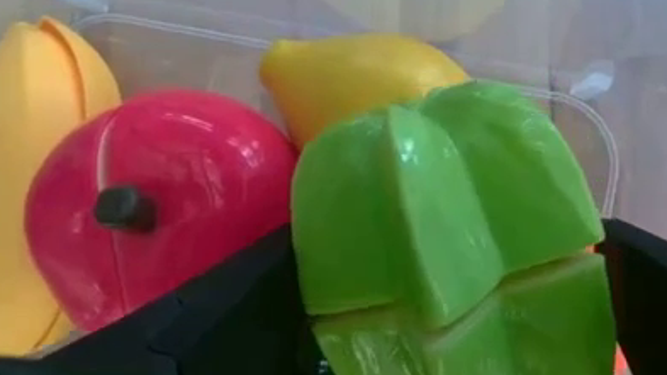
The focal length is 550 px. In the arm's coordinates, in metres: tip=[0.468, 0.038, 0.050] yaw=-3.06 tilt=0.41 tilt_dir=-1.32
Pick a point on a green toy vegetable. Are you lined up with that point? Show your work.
Green toy vegetable: pixel (447, 250)
Where the gripper would land: (454, 243)
Error right in the picture ≈ -0.002 m
Error up in the picture ≈ 0.002 m
Picture right, in the arm's axes = (cos(yaw), sin(yaw)) = (cos(-3.06), sin(-3.06)) = (-0.997, -0.082)
Picture up, in the arm's axes = (-sin(yaw), cos(yaw)) = (0.082, -0.997)
Move = error right * picture right + error up * picture up = -0.002 * (-0.997, -0.082) + 0.002 * (0.082, -0.997) = (0.002, -0.002) m
New position = tip + move = (0.468, 0.038) + (0.002, -0.002) = (0.470, 0.036) m
Length of the move = sqrt(0.002^2 + (-0.002)^2) = 0.003 m
Lined up (within 0.02 m)? 0.003 < 0.02, so yes
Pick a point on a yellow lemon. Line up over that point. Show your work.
Yellow lemon: pixel (353, 72)
Where the gripper would land: (454, 243)
Error right in the picture ≈ -0.021 m
Error up in the picture ≈ 0.035 m
Picture right, in the arm's axes = (cos(yaw), sin(yaw)) = (cos(-3.06), sin(-3.06)) = (-0.997, -0.082)
Picture up, in the arm's axes = (-sin(yaw), cos(yaw)) = (0.082, -0.997)
Move = error right * picture right + error up * picture up = -0.021 * (-0.997, -0.082) + 0.035 * (0.082, -0.997) = (0.024, -0.033) m
New position = tip + move = (0.468, 0.038) + (0.024, -0.033) = (0.492, 0.005) m
Length of the move = sqrt(0.024^2 + (-0.033)^2) = 0.041 m
Lined up to begin with (within 0.02 m)? 0.041 >= 0.02, so no
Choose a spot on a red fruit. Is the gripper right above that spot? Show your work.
Red fruit: pixel (150, 206)
Where the gripper would land: (454, 243)
Error right in the picture ≈ -0.058 m
Error up in the picture ≈ 0.007 m
Picture right, in the arm's axes = (cos(yaw), sin(yaw)) = (cos(-3.06), sin(-3.06)) = (-0.997, -0.082)
Picture up, in the arm's axes = (-sin(yaw), cos(yaw)) = (0.082, -0.997)
Move = error right * picture right + error up * picture up = -0.058 * (-0.997, -0.082) + 0.007 * (0.082, -0.997) = (0.058, -0.002) m
New position = tip + move = (0.468, 0.038) + (0.058, -0.002) = (0.526, 0.036) m
Length of the move = sqrt(0.058^2 + (-0.002)^2) = 0.058 m
Lined up (within 0.02 m)? 0.058 >= 0.02, so no
